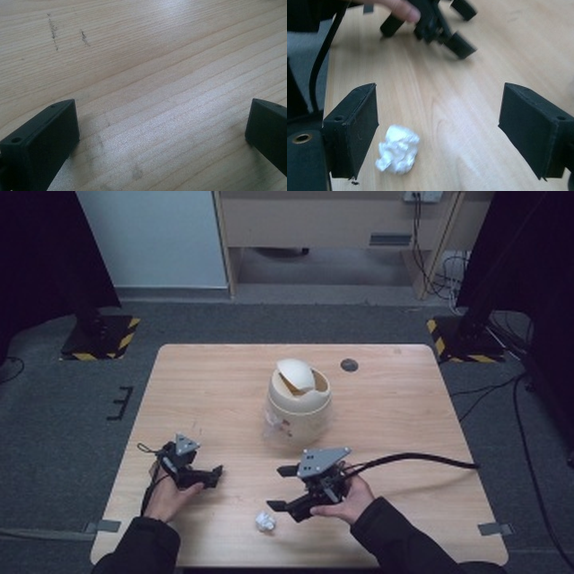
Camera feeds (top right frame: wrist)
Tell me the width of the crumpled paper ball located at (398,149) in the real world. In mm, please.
Maybe 34 mm.
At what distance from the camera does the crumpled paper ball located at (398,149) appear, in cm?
Estimated at 16.9 cm.
